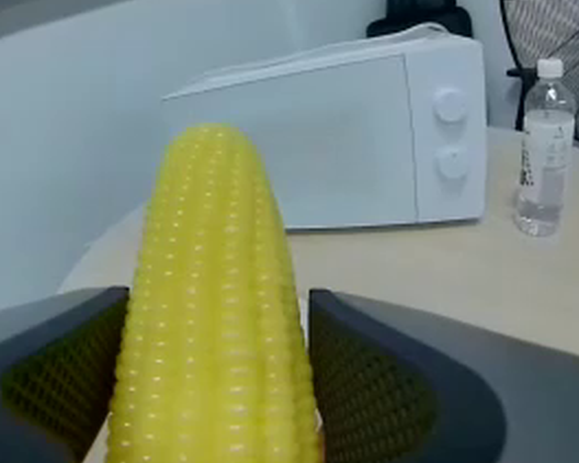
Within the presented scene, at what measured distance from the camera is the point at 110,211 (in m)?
1.237

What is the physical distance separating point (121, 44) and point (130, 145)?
0.396 meters

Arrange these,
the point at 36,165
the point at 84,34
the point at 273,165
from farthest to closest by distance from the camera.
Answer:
1. the point at 36,165
2. the point at 84,34
3. the point at 273,165

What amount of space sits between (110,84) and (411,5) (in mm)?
1280

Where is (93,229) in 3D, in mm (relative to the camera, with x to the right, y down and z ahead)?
(-799, 25, 1237)

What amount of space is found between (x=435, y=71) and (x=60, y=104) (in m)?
1.212

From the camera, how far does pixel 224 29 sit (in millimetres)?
1112

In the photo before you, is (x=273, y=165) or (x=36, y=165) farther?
(x=36, y=165)

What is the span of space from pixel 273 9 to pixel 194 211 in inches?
54.79

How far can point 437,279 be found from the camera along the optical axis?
415 mm

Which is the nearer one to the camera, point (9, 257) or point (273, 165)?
point (273, 165)

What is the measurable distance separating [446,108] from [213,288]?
40.2 centimetres

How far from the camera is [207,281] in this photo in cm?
8.0

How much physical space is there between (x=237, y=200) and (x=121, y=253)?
583 millimetres

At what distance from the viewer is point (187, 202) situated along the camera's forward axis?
0.300ft

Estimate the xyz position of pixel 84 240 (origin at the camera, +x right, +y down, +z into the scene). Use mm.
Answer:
(-841, 75, 1240)

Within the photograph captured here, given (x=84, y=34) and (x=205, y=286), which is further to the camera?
(x=84, y=34)

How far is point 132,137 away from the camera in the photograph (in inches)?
45.03

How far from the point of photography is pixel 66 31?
0.858m

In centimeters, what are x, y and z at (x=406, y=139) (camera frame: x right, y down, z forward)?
(15.5, -11.3, 41.9)

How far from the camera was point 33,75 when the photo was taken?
874 mm

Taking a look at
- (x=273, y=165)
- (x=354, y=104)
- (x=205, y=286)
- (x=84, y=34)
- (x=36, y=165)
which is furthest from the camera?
(x=36, y=165)

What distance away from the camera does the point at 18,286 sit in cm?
119.9
